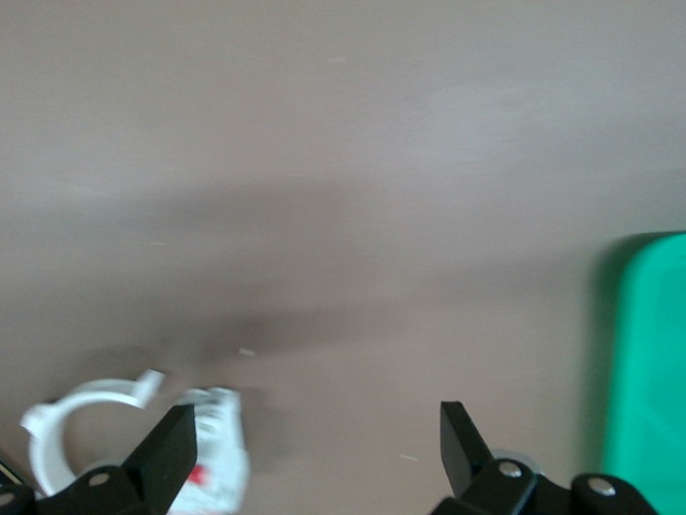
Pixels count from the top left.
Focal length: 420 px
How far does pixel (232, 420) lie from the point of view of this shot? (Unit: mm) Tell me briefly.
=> Looks like 312mm.
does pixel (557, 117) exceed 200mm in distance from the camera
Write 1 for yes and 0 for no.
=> 1
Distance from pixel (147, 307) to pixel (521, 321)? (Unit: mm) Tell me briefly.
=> Around 284mm, point to point.
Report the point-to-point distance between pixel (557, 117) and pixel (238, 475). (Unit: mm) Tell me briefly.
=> Estimated: 353mm.
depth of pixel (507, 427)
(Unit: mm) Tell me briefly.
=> Looks like 332mm.
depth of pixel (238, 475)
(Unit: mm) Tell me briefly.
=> It's 320mm away.
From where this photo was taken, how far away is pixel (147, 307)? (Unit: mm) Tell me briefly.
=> Looks like 314mm.
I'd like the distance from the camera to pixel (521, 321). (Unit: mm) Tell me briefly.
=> Somewhere near 314mm.
